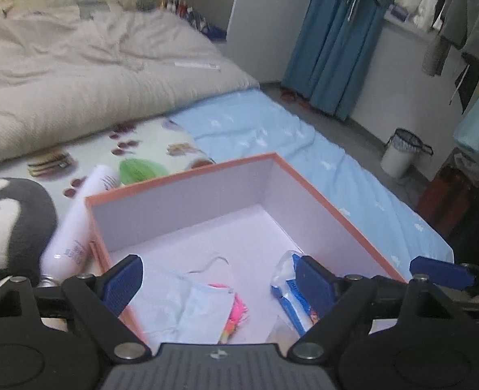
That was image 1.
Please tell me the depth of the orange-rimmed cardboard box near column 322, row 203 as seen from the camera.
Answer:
43.4 centimetres
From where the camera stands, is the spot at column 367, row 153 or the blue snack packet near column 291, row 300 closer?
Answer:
The blue snack packet near column 291, row 300
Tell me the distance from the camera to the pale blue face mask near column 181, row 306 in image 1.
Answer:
37.9 centimetres
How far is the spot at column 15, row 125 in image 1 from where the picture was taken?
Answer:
44.9 centimetres
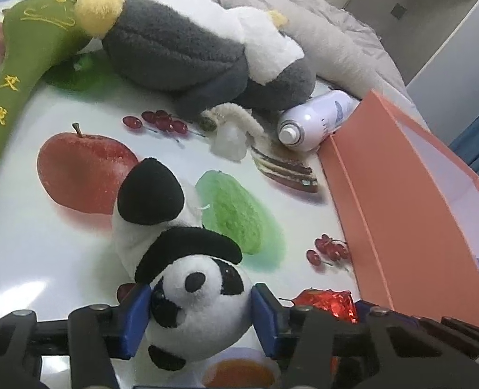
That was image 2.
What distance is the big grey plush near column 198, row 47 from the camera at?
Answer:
30.4 centimetres
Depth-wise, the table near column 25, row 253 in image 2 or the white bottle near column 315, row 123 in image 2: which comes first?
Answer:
The table
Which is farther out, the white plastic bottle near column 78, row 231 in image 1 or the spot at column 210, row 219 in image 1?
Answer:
The spot at column 210, row 219 in image 1
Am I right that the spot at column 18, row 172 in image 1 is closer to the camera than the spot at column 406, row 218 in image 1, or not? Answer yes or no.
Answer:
Yes
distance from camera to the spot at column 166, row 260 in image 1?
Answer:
43.1 centimetres
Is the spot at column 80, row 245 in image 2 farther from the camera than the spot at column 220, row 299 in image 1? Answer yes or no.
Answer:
No
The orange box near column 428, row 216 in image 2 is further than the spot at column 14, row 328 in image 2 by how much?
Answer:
21.0 centimetres
